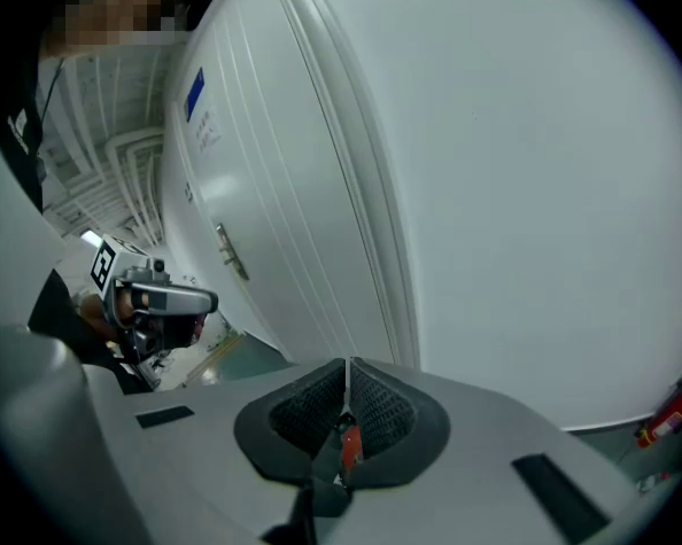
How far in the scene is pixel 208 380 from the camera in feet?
5.508

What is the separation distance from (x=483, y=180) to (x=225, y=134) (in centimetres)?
81.9

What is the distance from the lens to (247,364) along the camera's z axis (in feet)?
5.650

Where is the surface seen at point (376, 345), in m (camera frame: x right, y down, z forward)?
(0.135, 0.286, 0.637)

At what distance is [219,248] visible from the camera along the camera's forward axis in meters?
1.020

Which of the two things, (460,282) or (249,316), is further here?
(249,316)

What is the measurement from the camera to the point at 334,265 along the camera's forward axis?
514 millimetres

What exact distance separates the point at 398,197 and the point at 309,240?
0.967 ft

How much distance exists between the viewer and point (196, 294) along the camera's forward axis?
6.28 inches

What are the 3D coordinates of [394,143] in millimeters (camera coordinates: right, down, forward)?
(96, -232, 263)

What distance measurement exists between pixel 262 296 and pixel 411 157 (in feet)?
3.477

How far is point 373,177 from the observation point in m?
0.314

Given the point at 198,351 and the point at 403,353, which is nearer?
the point at 403,353

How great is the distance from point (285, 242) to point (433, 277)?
0.479 m

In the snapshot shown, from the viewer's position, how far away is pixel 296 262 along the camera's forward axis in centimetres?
61.0

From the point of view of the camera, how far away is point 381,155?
283 mm

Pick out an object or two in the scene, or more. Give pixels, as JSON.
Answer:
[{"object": "vacuum cleaner", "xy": [348, 446]}]

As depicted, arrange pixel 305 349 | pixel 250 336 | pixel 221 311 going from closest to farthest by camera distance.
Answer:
pixel 305 349 → pixel 250 336 → pixel 221 311
